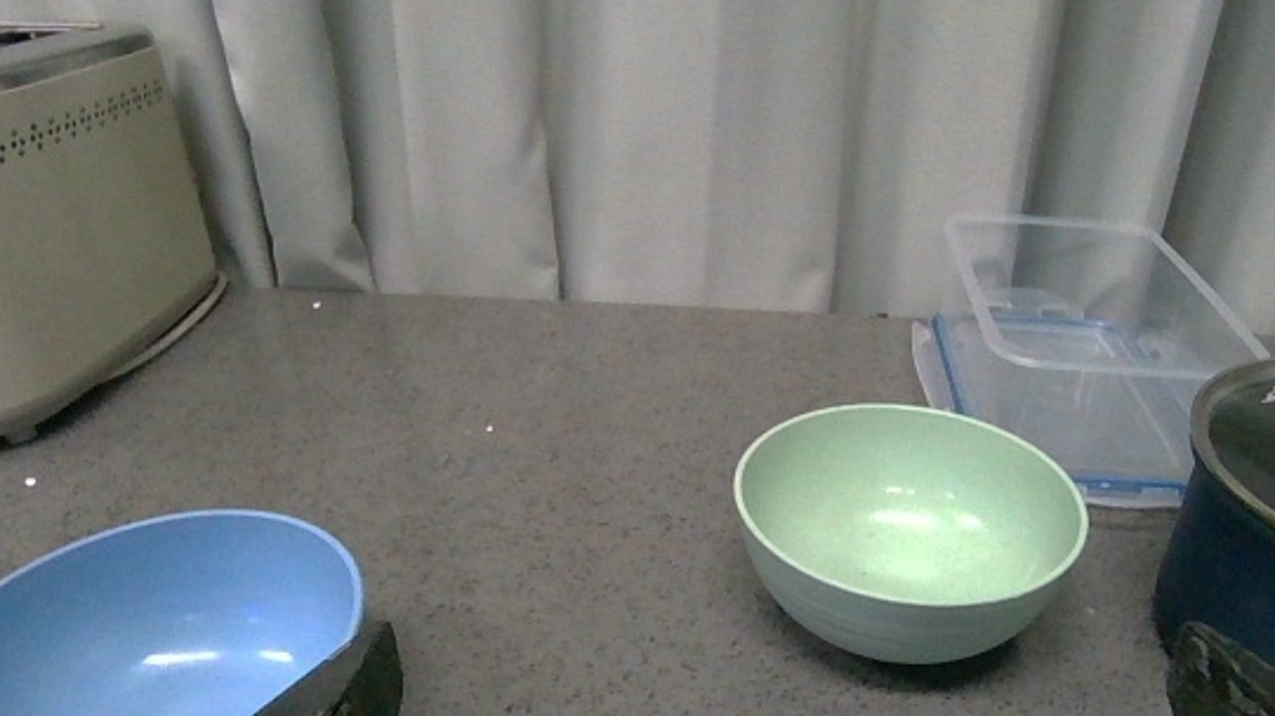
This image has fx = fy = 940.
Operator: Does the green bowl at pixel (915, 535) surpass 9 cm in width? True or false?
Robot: True.
